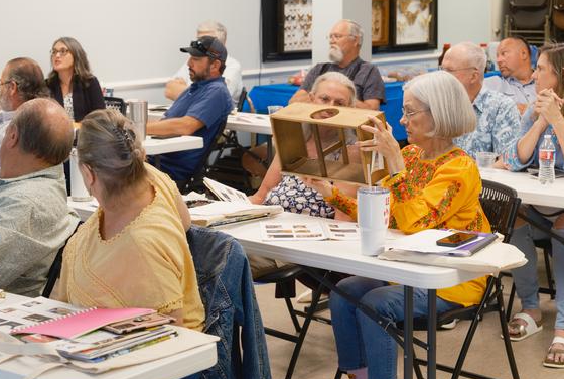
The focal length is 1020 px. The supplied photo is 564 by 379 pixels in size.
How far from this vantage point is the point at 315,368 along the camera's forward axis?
14.3 ft

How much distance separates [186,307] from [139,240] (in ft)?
0.80

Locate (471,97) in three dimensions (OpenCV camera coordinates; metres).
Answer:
(1.00, -0.49, 5.40)

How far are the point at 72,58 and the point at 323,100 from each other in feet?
9.10

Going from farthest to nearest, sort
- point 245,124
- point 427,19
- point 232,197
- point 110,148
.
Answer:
1. point 427,19
2. point 245,124
3. point 232,197
4. point 110,148

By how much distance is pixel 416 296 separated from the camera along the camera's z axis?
135 inches

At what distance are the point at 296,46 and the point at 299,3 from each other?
0.41 meters

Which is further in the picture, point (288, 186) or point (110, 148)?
point (288, 186)

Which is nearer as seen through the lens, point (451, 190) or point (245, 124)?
point (451, 190)

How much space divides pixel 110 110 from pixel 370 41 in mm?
5369

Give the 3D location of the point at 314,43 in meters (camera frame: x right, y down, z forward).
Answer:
(0.25, -1.12, 7.88)

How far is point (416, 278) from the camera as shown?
2.96 metres

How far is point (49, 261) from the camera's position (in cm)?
312

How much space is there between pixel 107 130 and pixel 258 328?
67cm

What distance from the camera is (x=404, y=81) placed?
926 centimetres

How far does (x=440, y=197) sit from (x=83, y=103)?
3.54m

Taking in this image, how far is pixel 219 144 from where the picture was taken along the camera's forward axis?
789cm

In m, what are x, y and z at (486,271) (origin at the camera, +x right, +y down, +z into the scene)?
(0.60, 0.24, 2.97)

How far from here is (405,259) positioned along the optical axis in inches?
122

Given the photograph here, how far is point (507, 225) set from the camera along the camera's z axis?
3.76m

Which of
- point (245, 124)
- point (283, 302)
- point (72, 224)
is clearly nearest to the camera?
point (72, 224)

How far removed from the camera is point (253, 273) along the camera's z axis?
151 inches

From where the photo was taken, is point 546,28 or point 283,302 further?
point 546,28
